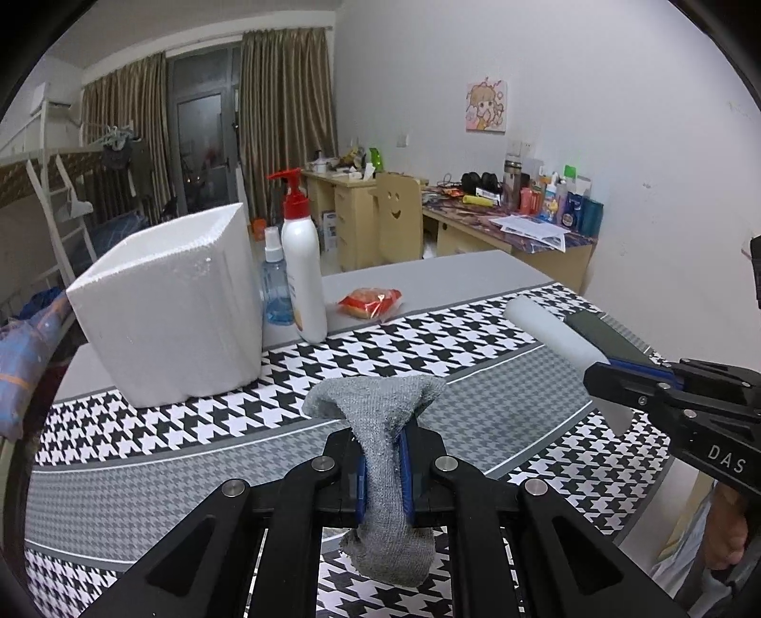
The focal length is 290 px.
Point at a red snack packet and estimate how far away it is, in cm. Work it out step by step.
Position in the image: (365, 303)
Edges: (337, 303), (396, 303)
Apparent span = 396 - 337 = 59 px
Actual span ≈ 8.0 cm
Distance from the camera = focal length × actual span / apparent span = 290 × 8.0 / 59 = 39.3 cm
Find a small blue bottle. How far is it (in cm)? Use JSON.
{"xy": [278, 310], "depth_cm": 37.0}
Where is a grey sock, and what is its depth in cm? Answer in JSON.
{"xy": [392, 552], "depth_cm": 7.4}
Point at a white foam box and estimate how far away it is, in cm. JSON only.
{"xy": [167, 310], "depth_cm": 19.9}
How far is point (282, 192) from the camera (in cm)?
284.2
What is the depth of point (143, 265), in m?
0.170
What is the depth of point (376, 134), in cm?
222.0
